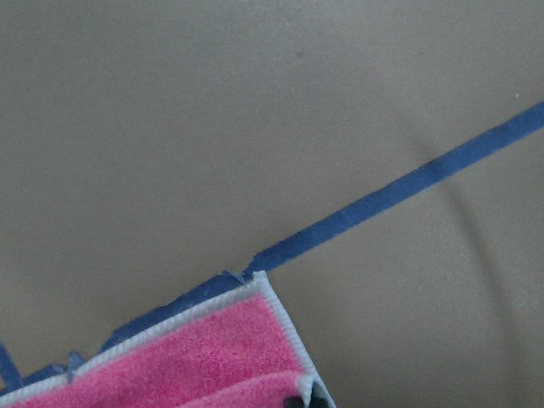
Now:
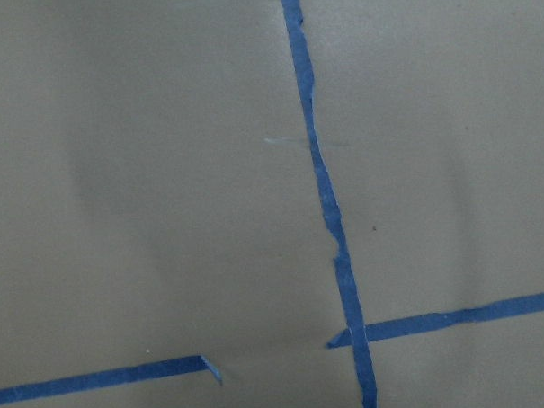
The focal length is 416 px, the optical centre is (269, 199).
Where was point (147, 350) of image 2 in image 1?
[507, 102]
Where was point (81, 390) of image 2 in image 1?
[430, 185]
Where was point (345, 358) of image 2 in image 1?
out of view
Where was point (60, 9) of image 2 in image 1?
out of view
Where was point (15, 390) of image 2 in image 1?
[340, 216]
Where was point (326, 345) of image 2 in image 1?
out of view
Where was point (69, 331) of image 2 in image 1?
[393, 113]
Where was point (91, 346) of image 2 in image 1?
[428, 123]
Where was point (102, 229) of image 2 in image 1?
out of view
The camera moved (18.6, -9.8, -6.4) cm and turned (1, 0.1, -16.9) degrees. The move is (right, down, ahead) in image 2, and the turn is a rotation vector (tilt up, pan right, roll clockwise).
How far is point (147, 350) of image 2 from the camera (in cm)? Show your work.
Match in image 1: (507, 102)
Lens distortion: small
Corrected for the turn = (507, 102) rotated by (-1, -0.1, 16.9) degrees = (522, 182)
Shift in x = 522 − 147 = 375 px
Pixels from centre = 522 − 269 = 253 px
Depth = (focal length × move right − pixels from centre × move ahead) / shift = (416 × 18.6 − 253 × (-6.4)) / 375 = (7737.6 − (-1619.2)) / 375 = 9356.8 / 375 = 25.0 cm
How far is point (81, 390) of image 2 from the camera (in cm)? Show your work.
Match in image 1: (430, 185)
Lens distortion: small
Corrected for the turn = (430, 185) rotated by (-1, -0.1, 16.9) degrees = (425, 239)
Shift in x = 425 − 81 = 344 px
Pixels from centre = 425 − 269 = 156 px
Depth = (focal length × move right − pixels from centre × move ahead) / shift = (416 × 18.6 − 156 × (-6.4)) / 344 = (7737.6 − (-998.4)) / 344 = 8736 / 344 = 25.4 cm
